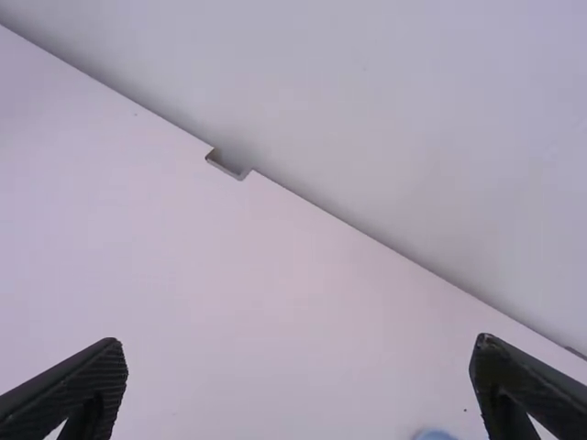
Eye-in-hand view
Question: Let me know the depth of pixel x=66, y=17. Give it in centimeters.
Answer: Roughly 52.1 centimeters from the viewpoint.

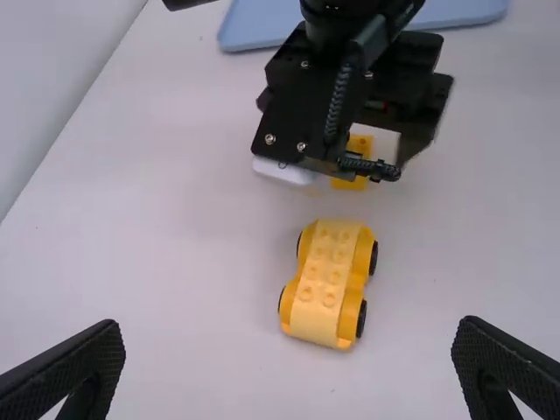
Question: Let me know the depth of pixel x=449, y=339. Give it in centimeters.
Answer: Roughly 23.5 centimeters from the viewpoint.

